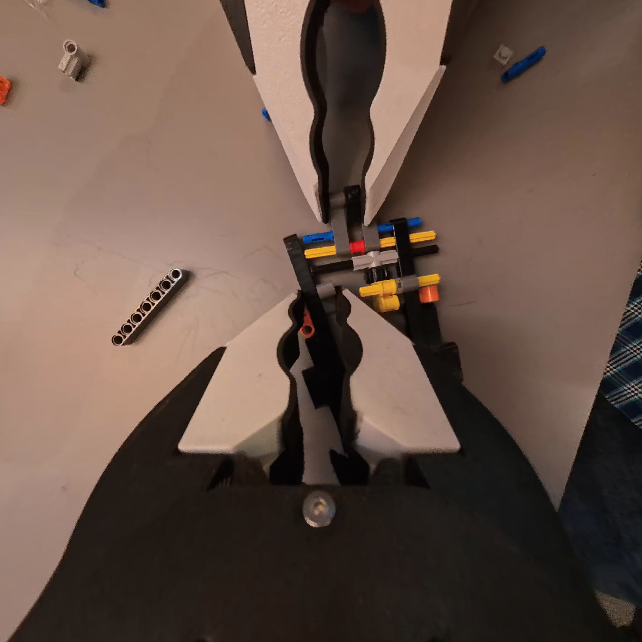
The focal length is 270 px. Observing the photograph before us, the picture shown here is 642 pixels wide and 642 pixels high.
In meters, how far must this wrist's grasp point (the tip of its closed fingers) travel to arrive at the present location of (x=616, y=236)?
0.17

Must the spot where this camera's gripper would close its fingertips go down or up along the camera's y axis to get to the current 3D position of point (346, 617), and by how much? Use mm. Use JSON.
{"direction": "down", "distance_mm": 57}

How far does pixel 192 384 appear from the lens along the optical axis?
3.12 inches

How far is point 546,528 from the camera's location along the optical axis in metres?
0.05

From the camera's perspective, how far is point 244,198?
154mm

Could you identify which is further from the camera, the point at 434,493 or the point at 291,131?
the point at 291,131

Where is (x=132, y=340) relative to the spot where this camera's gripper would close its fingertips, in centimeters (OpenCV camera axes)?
(-10.8, 2.7, 0.2)

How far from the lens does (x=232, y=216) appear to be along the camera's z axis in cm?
15.4

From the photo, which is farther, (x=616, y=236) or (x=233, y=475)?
(x=616, y=236)

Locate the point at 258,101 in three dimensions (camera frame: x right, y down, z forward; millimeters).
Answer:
(-35, -124, 152)

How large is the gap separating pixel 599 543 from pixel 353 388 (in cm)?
26.8

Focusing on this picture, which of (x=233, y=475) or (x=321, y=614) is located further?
(x=233, y=475)

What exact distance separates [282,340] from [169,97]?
0.16 meters

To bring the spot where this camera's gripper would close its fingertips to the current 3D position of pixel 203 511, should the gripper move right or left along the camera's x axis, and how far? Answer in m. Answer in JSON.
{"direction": "left", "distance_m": 0.021}

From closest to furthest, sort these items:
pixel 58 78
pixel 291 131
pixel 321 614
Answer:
pixel 321 614 < pixel 291 131 < pixel 58 78

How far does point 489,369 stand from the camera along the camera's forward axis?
0.16 metres

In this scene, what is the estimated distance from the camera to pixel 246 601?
39mm

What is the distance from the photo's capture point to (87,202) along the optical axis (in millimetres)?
153

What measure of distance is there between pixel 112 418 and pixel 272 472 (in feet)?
0.32

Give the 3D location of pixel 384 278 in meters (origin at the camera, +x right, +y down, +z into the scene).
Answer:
(0.034, -0.023, 0.144)

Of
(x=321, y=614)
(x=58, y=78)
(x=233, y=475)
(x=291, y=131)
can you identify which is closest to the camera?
(x=321, y=614)

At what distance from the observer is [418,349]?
0.305 ft

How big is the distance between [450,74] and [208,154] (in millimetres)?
143

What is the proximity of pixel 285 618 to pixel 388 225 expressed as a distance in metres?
0.15

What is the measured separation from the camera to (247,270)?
155 mm

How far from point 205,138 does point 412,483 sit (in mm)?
188

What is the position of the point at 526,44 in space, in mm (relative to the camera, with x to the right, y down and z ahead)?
(115, -154, 150)
